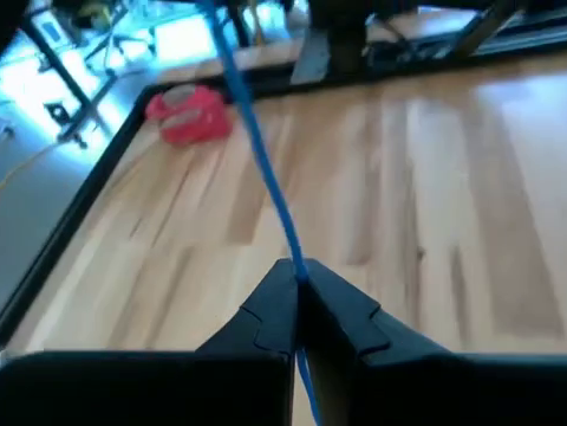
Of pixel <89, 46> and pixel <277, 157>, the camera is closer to pixel <277, 157>.
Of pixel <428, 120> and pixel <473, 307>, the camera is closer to pixel <473, 307>.
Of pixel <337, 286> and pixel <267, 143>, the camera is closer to pixel <337, 286>.
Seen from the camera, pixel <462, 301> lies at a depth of 12.4 inches.
